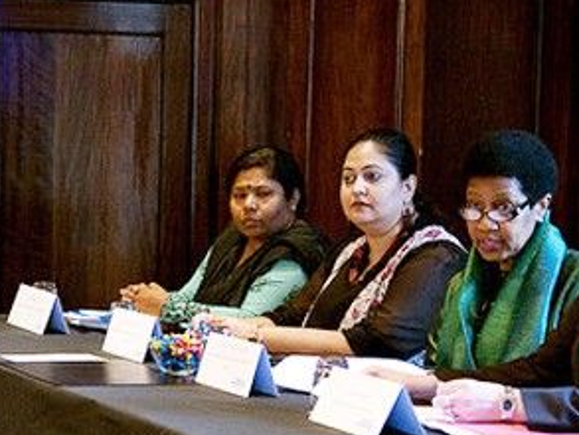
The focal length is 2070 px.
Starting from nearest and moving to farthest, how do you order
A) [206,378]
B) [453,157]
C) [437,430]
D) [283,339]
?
[437,430] < [206,378] < [283,339] < [453,157]

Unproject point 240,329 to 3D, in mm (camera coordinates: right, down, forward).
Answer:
(-112, 252, 4696)

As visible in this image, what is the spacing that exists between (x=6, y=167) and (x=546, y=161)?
7.32ft

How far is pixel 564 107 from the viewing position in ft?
19.9

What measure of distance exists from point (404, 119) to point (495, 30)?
46 cm

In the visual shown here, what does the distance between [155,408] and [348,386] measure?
0.39 meters

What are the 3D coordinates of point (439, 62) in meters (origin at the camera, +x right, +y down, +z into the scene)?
(0.43, -0.45, 6.01)

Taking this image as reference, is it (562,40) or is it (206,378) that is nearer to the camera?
(206,378)

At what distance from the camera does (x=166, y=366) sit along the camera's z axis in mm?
3977

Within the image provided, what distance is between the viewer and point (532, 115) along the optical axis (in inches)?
243

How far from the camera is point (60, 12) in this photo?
19.8 ft

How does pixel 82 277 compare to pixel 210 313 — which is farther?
pixel 82 277

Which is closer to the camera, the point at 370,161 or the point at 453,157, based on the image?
the point at 370,161

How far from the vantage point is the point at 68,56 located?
606 centimetres

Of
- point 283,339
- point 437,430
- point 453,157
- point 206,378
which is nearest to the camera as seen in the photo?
point 437,430

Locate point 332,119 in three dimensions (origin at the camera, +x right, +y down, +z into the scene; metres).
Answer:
(0.13, -0.28, 6.05)

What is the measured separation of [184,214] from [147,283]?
236mm

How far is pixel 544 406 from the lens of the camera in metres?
3.22

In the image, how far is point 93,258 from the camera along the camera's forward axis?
612 centimetres

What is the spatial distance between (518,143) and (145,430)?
50.0 inches

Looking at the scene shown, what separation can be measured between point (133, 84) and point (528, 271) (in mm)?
2210

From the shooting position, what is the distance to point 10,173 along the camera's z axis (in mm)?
6037

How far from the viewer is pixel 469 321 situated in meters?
4.27
